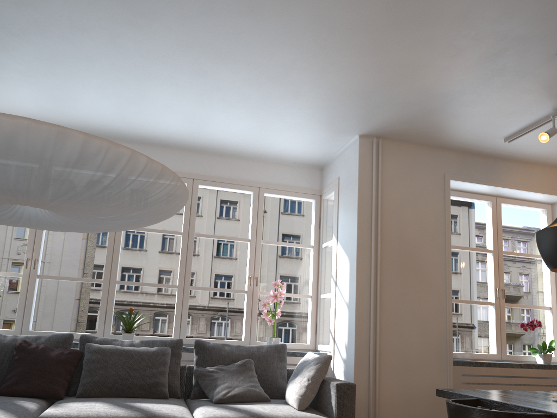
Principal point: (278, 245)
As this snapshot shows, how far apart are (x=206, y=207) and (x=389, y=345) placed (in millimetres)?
56722

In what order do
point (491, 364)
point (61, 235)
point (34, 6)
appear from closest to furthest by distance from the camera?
1. point (34, 6)
2. point (491, 364)
3. point (61, 235)

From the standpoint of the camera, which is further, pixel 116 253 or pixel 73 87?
pixel 116 253

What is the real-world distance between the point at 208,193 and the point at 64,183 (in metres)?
59.0

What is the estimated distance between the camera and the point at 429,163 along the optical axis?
456cm

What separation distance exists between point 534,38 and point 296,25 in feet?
4.73

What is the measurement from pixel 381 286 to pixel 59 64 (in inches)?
121

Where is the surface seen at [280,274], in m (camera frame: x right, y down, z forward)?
(0.22, 3.38, 55.43)

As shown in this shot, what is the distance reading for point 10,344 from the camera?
3648mm

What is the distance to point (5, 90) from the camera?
153 inches

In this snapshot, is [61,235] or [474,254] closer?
[474,254]

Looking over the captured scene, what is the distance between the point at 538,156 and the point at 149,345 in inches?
159

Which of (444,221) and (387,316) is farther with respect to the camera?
(444,221)

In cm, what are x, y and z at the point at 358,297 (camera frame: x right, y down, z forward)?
(69, 45, 414)

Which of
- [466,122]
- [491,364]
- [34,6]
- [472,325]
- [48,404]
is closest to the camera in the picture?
[34,6]

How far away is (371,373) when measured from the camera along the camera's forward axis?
13.2 feet

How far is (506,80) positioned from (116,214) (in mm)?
2810

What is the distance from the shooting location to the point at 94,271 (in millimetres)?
57974

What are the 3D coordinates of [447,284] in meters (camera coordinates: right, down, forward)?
(1.54, 0.36, 4.37)

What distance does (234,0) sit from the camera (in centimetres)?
271

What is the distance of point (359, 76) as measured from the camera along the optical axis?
342 cm

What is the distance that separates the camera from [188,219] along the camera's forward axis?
4.81m

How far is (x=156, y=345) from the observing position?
3971 millimetres
